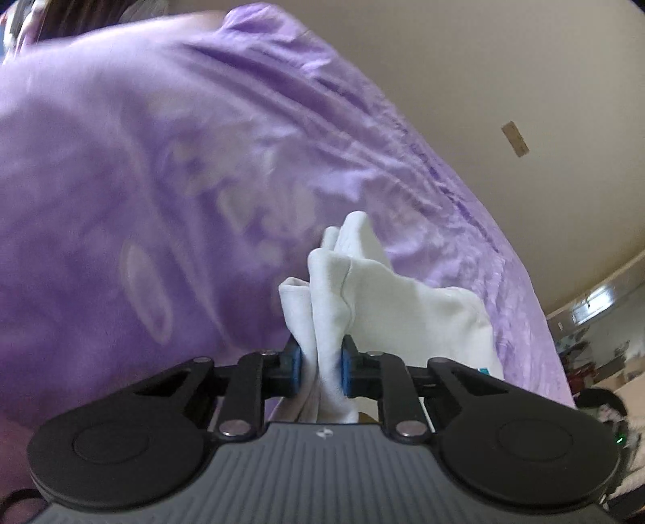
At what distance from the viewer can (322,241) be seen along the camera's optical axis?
23.4cm

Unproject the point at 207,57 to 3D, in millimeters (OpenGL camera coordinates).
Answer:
(-115, 208, -225)

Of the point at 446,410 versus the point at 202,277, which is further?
the point at 202,277

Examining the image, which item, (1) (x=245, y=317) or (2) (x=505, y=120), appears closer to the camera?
(1) (x=245, y=317)

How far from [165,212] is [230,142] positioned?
7.4 centimetres

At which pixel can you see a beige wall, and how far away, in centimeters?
[504, 80], 116.0 centimeters

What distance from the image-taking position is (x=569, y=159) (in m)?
1.349

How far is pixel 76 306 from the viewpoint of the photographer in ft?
0.277

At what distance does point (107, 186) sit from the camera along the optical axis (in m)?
0.105

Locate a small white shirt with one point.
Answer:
[387,298]

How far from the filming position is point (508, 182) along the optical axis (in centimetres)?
157.0

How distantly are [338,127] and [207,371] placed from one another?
1.184ft

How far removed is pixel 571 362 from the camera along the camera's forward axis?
10.716 feet

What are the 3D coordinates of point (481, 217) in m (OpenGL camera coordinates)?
(0.522, 0.167, -0.882)

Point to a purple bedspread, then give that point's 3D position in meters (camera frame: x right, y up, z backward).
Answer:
(161,181), at (-0.082, 0.044, -0.131)

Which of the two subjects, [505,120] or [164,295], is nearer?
[164,295]

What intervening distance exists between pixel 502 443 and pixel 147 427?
8.1 cm

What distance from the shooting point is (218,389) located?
0.287ft

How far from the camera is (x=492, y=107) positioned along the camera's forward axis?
128.5cm

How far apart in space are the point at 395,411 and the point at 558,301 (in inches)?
121.41
